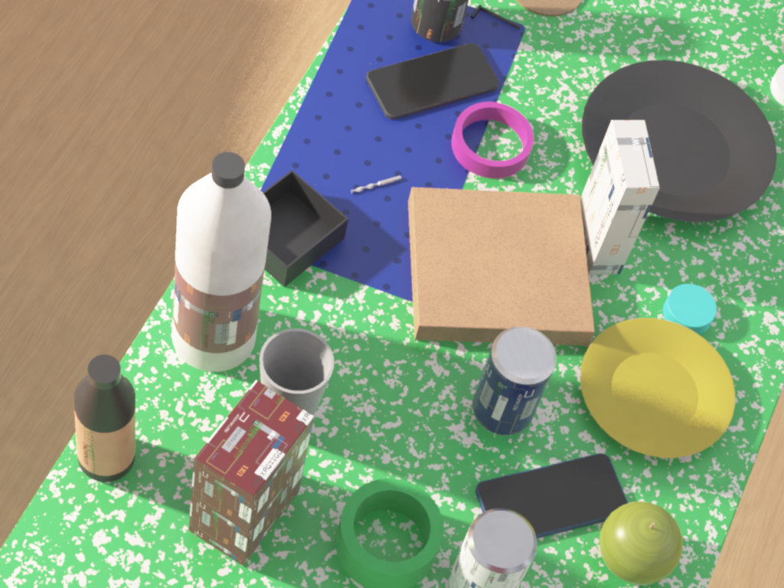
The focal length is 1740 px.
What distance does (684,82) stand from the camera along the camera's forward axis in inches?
81.84

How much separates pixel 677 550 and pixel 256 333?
1.594 feet

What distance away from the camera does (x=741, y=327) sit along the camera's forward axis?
6.318ft

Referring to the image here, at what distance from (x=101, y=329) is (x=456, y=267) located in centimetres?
99.3

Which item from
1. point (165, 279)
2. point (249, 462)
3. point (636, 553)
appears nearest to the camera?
point (249, 462)

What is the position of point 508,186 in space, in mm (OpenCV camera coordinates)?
(133, -123, 1984)

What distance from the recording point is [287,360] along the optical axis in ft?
5.762

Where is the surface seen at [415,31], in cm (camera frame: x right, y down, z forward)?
(2.8, -31.5, 207.6)

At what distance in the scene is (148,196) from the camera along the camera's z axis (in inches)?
112.54

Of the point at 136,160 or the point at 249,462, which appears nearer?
the point at 249,462

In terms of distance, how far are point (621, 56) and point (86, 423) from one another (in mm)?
845

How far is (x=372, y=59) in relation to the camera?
6.736 feet

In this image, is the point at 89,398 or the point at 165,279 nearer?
the point at 89,398

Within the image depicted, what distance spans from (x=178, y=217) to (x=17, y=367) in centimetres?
112.0

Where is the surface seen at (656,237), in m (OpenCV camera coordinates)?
(0.301, -0.064, 1.974)

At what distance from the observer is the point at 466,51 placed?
6.783ft

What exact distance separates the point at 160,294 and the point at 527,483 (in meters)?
1.124

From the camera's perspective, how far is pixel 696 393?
6.133 ft

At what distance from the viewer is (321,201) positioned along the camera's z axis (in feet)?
6.234

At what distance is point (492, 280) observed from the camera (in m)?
1.877

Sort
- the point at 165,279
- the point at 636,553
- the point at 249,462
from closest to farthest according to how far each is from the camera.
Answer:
the point at 249,462, the point at 636,553, the point at 165,279

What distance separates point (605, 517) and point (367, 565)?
0.265 m
